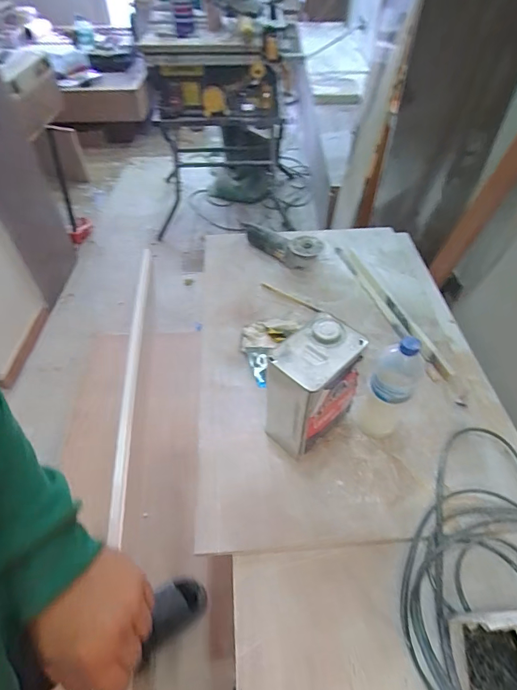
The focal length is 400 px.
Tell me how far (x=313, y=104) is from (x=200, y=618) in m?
2.557

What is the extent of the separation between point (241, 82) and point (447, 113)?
966 millimetres

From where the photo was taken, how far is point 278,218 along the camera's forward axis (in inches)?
89.29

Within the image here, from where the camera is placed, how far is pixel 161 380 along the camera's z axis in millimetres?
1567

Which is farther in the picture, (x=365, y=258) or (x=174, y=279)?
(x=174, y=279)

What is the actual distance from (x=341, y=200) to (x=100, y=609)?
1728 millimetres

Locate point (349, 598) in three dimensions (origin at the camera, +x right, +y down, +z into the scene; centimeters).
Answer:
(14.5, 40.5, 64.3)

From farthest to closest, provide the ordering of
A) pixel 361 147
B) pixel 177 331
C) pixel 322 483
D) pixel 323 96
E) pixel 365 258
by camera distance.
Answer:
1. pixel 323 96
2. pixel 177 331
3. pixel 361 147
4. pixel 365 258
5. pixel 322 483

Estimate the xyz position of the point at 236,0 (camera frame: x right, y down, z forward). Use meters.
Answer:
(-0.093, -1.451, 1.698)

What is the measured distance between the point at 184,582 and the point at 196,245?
1.633 meters

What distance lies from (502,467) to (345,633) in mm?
411

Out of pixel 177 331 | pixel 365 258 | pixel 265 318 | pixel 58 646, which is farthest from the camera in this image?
pixel 177 331

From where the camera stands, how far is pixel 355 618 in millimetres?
627

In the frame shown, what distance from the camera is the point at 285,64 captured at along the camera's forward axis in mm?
1574

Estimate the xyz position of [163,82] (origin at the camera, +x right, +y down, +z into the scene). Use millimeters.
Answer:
(-434, -1199, 1842)

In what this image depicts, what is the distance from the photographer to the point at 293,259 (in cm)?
111.8

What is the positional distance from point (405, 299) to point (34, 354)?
1492mm

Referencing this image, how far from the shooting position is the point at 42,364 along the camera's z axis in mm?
1643

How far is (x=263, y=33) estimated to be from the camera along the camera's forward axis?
1659 millimetres

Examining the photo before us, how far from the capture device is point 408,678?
578mm

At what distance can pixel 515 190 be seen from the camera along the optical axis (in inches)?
41.96

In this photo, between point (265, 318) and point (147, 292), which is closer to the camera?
point (265, 318)

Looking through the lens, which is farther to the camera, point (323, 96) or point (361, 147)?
point (323, 96)
